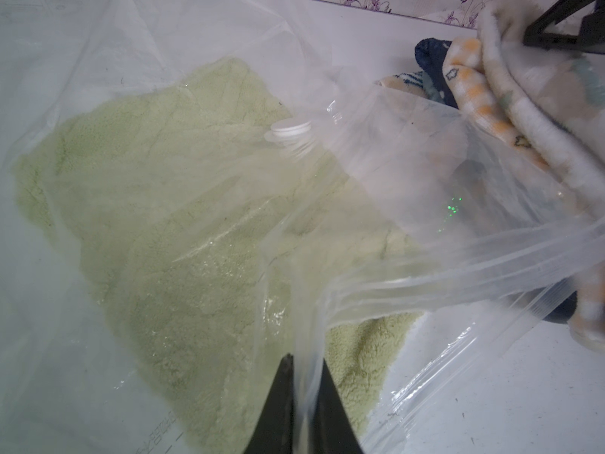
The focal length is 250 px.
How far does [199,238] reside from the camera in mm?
229

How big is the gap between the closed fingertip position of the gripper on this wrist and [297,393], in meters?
0.018

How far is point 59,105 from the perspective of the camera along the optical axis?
0.271 m

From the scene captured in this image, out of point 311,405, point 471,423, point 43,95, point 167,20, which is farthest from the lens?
point 167,20

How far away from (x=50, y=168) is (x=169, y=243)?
0.466ft

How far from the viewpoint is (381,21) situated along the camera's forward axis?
1.539ft

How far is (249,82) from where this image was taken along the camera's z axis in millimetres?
325

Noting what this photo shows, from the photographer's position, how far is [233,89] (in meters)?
0.315

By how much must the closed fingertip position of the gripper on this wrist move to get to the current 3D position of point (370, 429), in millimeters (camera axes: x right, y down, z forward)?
(56, 110, 119)

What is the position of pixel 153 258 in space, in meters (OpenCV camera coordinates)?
(-0.129, 0.026, 0.221)

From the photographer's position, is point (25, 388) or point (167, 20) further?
point (167, 20)

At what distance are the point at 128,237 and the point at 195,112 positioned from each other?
0.151 meters

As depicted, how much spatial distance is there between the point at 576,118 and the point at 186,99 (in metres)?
0.378

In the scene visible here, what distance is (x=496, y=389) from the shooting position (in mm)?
245

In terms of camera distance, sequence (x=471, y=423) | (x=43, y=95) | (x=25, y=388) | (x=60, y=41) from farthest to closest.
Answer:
(x=60, y=41) → (x=43, y=95) → (x=471, y=423) → (x=25, y=388)

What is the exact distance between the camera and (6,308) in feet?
0.652

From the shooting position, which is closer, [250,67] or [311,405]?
[311,405]

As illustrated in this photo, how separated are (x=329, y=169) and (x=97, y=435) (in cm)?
27.6

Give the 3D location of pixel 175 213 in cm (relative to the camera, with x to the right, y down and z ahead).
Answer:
(-11.8, -1.2, 23.7)

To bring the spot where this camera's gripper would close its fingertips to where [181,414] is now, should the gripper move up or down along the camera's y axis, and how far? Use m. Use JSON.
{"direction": "down", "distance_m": 0.081}

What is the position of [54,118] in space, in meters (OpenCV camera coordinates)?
(-0.258, -0.106, 0.264)

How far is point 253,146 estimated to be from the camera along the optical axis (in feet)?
0.915

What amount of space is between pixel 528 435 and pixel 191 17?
60.1 centimetres

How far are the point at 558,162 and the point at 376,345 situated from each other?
0.692 ft

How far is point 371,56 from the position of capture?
409mm

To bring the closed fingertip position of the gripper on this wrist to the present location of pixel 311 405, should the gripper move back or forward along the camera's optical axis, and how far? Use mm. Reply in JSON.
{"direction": "back", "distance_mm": 19}
